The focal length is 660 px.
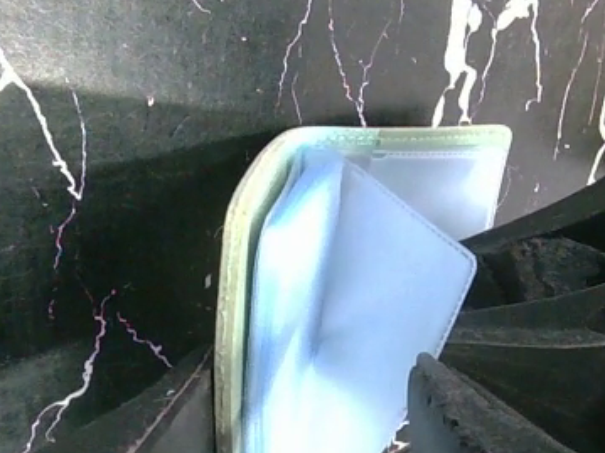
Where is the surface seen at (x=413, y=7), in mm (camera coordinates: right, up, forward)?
(33, 64, 199)

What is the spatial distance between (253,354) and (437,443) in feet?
0.147

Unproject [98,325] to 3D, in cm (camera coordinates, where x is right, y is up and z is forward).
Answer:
(-5.0, -2.4, 16.1)

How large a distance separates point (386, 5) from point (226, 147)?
6.4 cm

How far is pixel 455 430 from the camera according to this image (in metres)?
0.096

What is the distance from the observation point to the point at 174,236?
0.168m

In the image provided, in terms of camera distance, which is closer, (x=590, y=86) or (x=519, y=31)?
(x=519, y=31)

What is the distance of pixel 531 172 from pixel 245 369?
7.55 inches

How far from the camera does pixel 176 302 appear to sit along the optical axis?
0.175m

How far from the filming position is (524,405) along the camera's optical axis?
0.530ft

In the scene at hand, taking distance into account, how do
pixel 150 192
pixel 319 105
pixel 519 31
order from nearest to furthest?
pixel 150 192 → pixel 319 105 → pixel 519 31

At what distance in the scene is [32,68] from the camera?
0.131m

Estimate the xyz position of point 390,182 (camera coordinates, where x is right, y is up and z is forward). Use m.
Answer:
(0.025, 0.012, 0.189)

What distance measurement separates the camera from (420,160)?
192mm

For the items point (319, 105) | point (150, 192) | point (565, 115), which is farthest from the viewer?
point (565, 115)

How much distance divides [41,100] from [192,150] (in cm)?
3.9

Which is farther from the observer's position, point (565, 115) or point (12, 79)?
point (565, 115)

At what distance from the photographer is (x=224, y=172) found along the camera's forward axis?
0.562ft

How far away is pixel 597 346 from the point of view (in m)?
0.147

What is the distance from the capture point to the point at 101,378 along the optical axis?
167mm

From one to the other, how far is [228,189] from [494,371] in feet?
0.270

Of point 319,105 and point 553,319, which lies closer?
point 553,319
